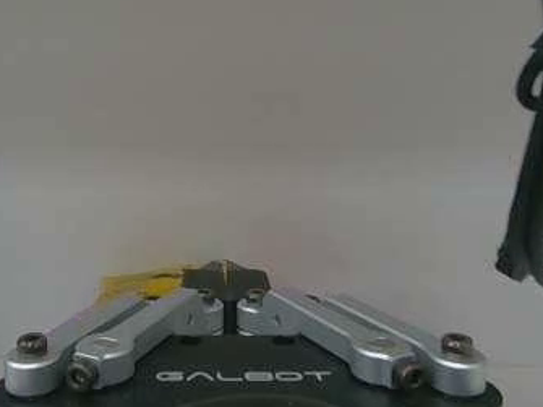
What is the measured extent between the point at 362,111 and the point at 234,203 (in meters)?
0.100

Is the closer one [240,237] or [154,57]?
[154,57]

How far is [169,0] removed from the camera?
37.3cm

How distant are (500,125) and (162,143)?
0.208 meters

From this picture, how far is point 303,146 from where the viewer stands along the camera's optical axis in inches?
15.93

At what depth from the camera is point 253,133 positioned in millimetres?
401

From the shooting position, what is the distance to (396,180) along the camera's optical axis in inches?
16.26

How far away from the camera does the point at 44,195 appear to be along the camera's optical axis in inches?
16.17

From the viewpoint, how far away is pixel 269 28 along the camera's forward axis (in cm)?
38.1

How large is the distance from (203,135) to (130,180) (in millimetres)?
57

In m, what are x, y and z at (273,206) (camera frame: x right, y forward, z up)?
(0.000, 0.416, -0.001)

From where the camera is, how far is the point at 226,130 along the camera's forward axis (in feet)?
1.312

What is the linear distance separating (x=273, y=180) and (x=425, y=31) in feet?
0.425

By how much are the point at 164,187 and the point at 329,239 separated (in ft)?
0.368

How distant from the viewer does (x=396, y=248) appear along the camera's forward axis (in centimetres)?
42.7

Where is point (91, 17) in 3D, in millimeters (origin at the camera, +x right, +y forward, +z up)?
(-111, 375, 115)

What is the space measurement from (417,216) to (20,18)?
0.921 ft

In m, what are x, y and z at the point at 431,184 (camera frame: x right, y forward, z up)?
(0.099, 0.414, 0.013)

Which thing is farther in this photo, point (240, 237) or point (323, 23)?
point (240, 237)

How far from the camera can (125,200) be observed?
0.413m

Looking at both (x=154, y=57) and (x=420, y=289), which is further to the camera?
(x=420, y=289)
